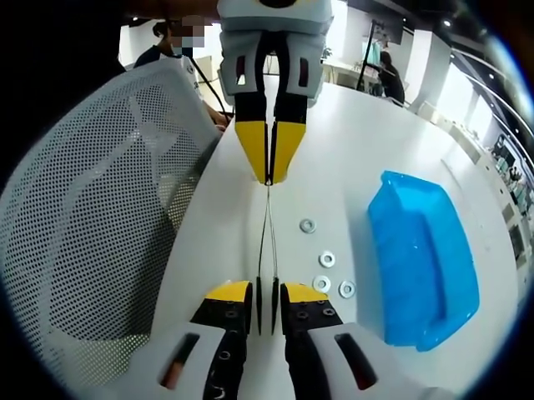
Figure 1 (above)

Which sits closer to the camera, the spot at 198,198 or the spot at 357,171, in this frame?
the spot at 198,198
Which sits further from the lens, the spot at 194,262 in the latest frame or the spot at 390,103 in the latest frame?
the spot at 390,103 in the latest frame
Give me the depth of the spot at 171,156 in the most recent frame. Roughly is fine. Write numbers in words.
nineteen centimetres
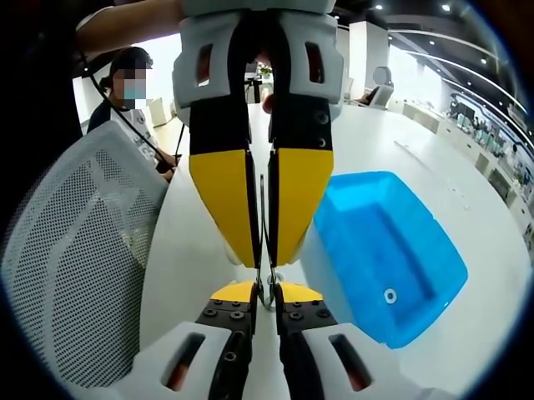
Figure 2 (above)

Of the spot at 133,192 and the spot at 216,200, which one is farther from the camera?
the spot at 133,192
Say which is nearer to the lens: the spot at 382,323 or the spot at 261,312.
the spot at 382,323
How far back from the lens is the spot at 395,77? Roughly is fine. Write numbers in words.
two hundred thirty-nine centimetres
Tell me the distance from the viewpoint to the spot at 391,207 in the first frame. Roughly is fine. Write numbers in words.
thirteen centimetres
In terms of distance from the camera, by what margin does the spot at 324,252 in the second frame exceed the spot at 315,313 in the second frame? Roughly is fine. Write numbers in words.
ten centimetres
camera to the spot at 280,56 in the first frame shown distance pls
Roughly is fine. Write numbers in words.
ten centimetres
